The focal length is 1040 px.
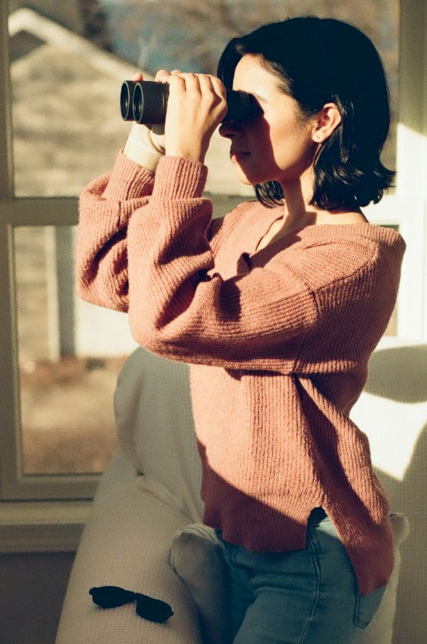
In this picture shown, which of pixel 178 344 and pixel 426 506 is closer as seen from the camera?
pixel 178 344

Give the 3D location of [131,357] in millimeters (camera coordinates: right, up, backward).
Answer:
(-169, -73, -2166)

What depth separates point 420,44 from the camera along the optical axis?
2.40 m

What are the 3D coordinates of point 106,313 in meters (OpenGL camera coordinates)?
(-0.25, 0.02, -2.49)

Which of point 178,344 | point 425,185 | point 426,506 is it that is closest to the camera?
point 178,344

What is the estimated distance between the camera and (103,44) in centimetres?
237

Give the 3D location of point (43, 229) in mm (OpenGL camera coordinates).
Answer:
(-389, 211, -2430)

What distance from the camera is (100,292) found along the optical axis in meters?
1.46

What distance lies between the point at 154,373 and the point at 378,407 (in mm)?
448

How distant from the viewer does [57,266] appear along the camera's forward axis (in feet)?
8.04

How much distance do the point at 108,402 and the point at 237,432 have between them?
114 centimetres

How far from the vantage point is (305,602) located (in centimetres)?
139

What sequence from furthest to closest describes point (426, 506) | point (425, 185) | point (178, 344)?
point (425, 185) → point (426, 506) → point (178, 344)

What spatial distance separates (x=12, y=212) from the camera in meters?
2.40

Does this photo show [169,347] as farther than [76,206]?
No

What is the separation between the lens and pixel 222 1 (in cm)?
237

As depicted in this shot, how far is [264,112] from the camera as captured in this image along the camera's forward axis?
1.42 metres

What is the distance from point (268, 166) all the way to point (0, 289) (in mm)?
1137

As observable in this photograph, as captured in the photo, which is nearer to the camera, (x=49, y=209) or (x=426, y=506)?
(x=426, y=506)

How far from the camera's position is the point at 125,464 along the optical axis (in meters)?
2.13

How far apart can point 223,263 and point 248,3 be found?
103 centimetres

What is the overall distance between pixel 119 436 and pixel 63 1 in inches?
39.0

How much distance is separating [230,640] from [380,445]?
556mm
